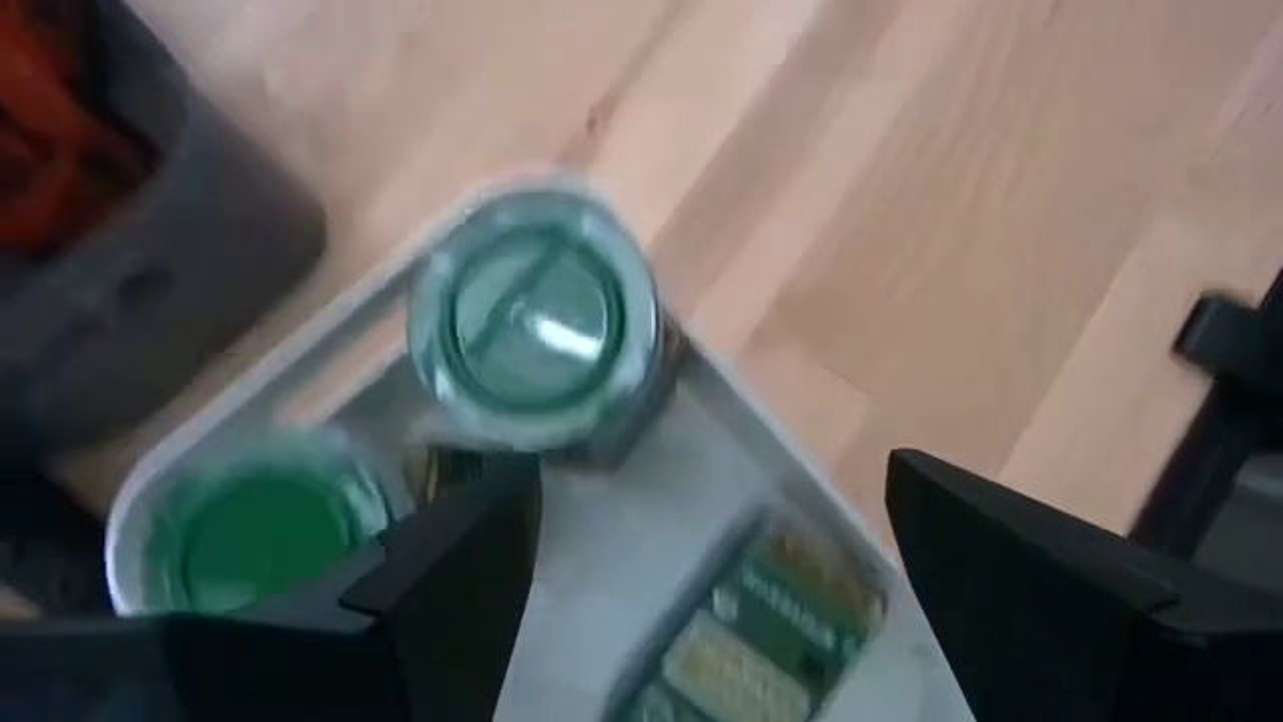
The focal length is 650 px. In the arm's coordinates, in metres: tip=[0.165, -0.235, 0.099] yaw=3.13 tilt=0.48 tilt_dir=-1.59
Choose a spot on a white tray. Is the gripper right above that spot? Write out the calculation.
White tray: pixel (804, 492)
Spot straight below the gripper: (678, 468)
Error right in the picture ≈ 0.042 m
Error up in the picture ≈ -0.008 m
Picture right, in the arm's axes = (cos(yaw), sin(yaw)) = (cos(3.13), sin(3.13)) = (-1.000, 0.012)
Picture up, in the arm's axes = (-sin(yaw), cos(yaw)) = (-0.012, -1.000)
Move = error right × picture right + error up × picture up = 0.042 × (-1.000, 0.012) + (-0.008) × (-0.012, -1.000) = (-0.042, 0.009) m
Goal = tip + move = (0.165, -0.235) + (-0.042, 0.009) = (0.123, -0.226) m
Length of the move = √((-0.042)² + 0.009²) = 0.043 m
Lined up (within 0.02 m)? 0.043 ≥ 0.02, so no
